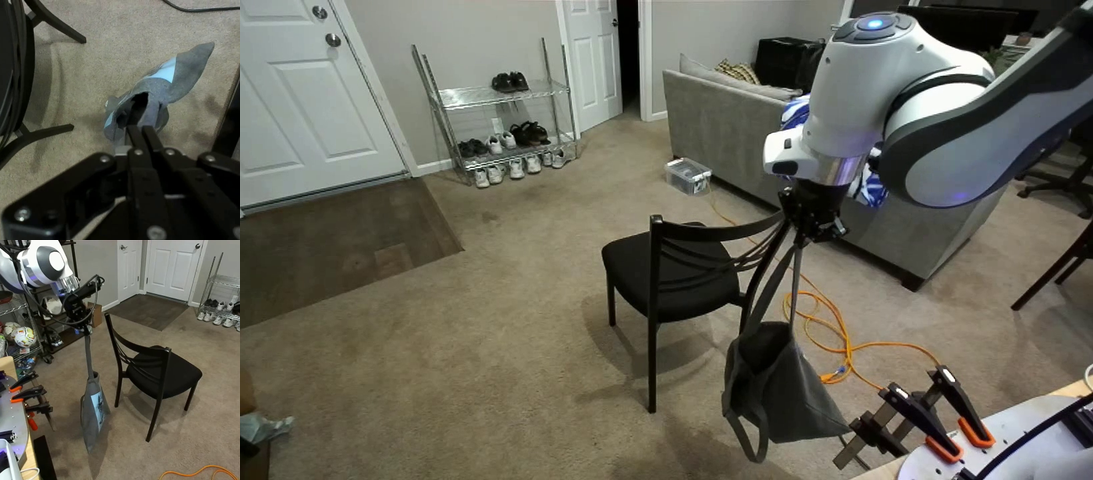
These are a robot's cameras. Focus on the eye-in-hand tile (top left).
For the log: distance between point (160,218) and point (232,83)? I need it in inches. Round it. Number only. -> 44
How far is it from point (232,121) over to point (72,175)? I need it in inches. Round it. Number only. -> 41
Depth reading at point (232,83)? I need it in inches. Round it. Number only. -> 42
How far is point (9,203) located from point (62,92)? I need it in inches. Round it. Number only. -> 25
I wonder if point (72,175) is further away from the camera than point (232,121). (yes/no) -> no
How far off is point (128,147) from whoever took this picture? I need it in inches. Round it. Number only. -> 6
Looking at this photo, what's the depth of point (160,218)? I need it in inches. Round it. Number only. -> 3
